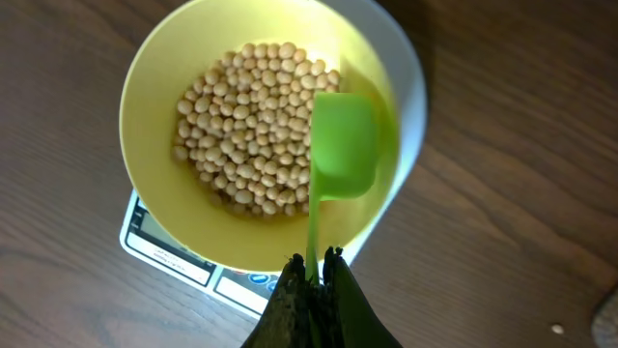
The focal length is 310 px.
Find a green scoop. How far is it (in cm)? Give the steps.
Position in the image: (343, 145)
Endpoints: (309, 187), (367, 189)
Apparent size = sqrt((367 - 309)**2 + (189 - 187)**2) = 58 px
Actual size ~ 2.1 cm
Distance = focal length * actual size / apparent size = 310 * 2.1 / 58 = 11.2 cm
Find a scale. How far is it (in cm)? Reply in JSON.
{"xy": [410, 88], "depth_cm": 16.0}
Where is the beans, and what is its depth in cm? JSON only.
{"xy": [252, 136], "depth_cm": 16.2}
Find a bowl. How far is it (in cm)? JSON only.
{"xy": [146, 88], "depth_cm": 13.5}
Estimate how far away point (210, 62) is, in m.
0.153
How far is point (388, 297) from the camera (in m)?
0.232
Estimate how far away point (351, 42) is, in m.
0.126
